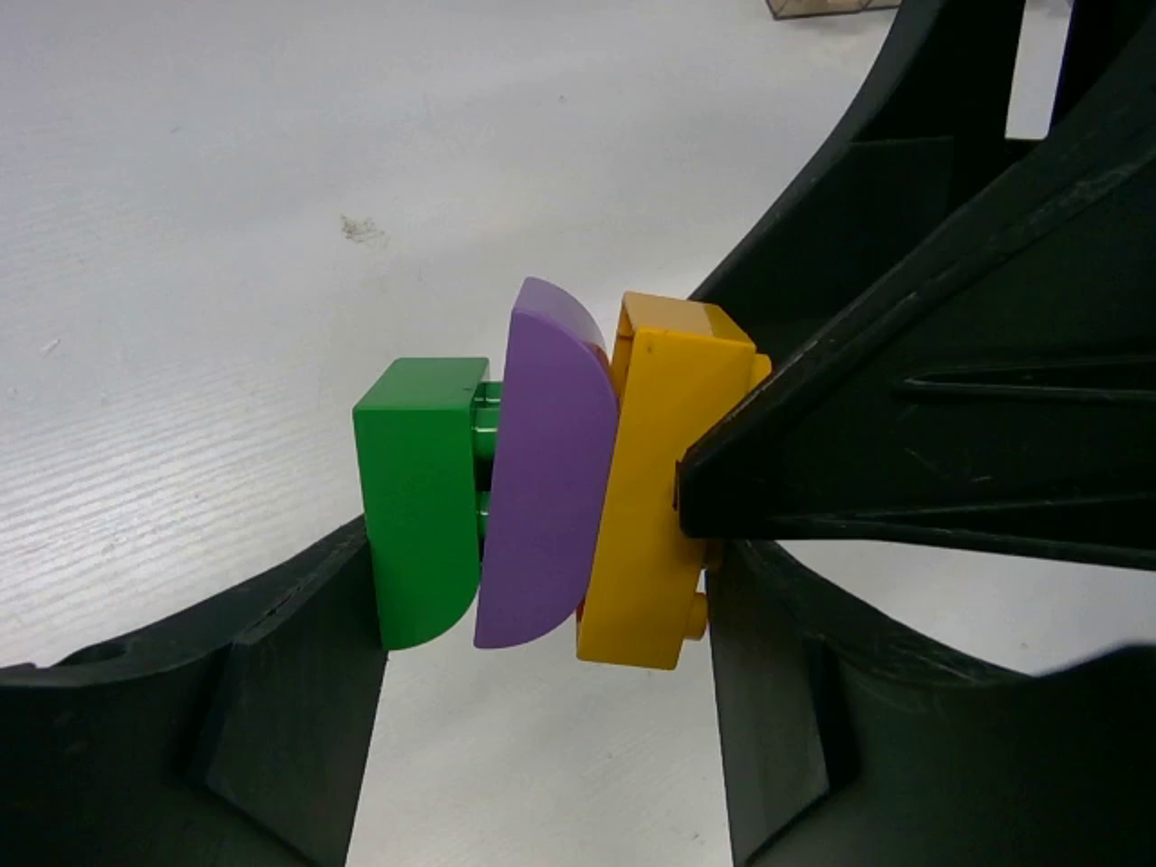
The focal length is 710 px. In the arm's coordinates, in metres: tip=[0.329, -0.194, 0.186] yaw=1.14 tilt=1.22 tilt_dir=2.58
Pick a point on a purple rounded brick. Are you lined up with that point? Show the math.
Purple rounded brick: pixel (560, 405)
Where the gripper would land, going straight down: (544, 524)
Offset right in the picture ≈ -0.011 m (measured parallel to the ground, though from here the point appears right of the landing spot)
Offset up in the picture ≈ 0.010 m
Picture right, in the arm's axes = (cos(yaw), sin(yaw)) = (cos(1.14), sin(1.14)) = (0.418, 0.909)
Picture up, in the arm's axes = (-sin(yaw), cos(yaw)) = (-0.909, 0.418)
Move = offset right × picture right + offset up × picture up = -0.011 × (0.418, 0.909) + 0.010 × (-0.909, 0.418) = (-0.014, -0.006) m
Target = tip + move = (0.329, -0.194) + (-0.014, -0.006) = (0.315, -0.200) m
Distance to move = √((-0.014)² + (-0.006)²) = 0.015 m
Lined up (within 0.02 m)? 0.015 < 0.02, so yes
